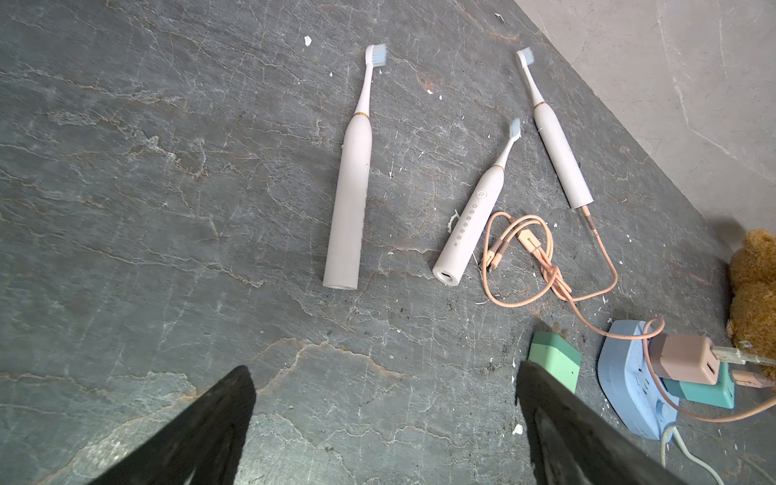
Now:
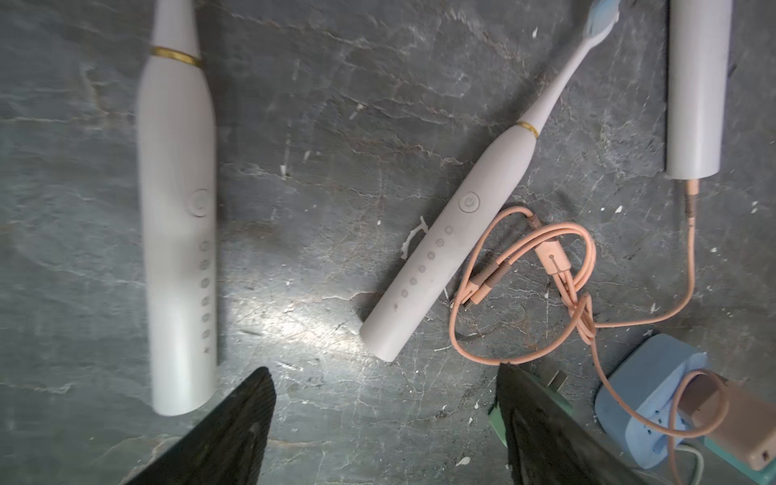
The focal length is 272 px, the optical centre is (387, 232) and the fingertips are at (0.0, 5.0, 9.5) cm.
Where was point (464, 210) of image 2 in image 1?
[479, 197]
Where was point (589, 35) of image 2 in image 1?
[512, 136]
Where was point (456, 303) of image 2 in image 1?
[483, 266]
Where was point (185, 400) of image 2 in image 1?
[350, 279]
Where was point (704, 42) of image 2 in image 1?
[560, 145]
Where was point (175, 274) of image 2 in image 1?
[355, 197]
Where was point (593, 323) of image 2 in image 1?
[567, 288]
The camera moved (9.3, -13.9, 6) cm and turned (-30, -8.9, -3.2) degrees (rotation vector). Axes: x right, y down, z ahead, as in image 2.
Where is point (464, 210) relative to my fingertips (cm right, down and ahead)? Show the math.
In image 1: (479, 197)
Lens distortion: small
Without the rotation = (479, 197) rotated by (30, 8.9, 3.2) degrees = (569, 23)
Shift in y = 23 − 210 = -187 px
Pixels from centre = 23 − 232 = -209 px
Depth = (focal length × move down − pixels from centre × move ahead) ÷ shift = (272 × (-13.9) − (-209) × 6) ÷ (-187) = (-3780.8 − (-1254)) ÷ (-187) = -2526.8 ÷ (-187) = 13.5 cm
Right of the camera = (x − centre x) × depth ÷ focal length = (464 − 387) × 13.5 ÷ 272 = 3.8 cm
Down from the camera = (y − centre y) × depth ÷ focal length = (210 − 232) × 13.5 ÷ 272 = -1.1 cm
From the fingertips = (right, down, depth) − fingertips = (3.8, -1.1, 13.5) − (0.0, 5.0, 9.5) = (3.8, -6.1, 4.0) cm
Would closing now pinch that exact spot? no
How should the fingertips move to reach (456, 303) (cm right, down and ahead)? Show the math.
In image 1: (483, 266)
Lens distortion: small
Without the rotation = (483, 266) rotated by (30, 8.9, 3.2) degrees = (546, 122)
Shift in y = 122 − 303 = -181 px
Pixels from centre = 122 − 232 = -110 px
Depth = (focal length × move down − pixels from centre × move ahead) ÷ shift = (272 × (-13.9) − (-110) × 6) ÷ (-181) = (-3780.8 − (-660)) ÷ (-181) = -3120.8 ÷ (-181) = 17.2 cm
Right of the camera ≈ 4.4 cm
Down from the camera ≈ 4.2 cm
From the fingertips = (right, down, depth) − fingertips = (4.4, 4.2, 17.2) − (0.0, 5.0, 9.5) = (4.4, -0.8, 7.7) cm
Would closing now pinch that exact spot? no
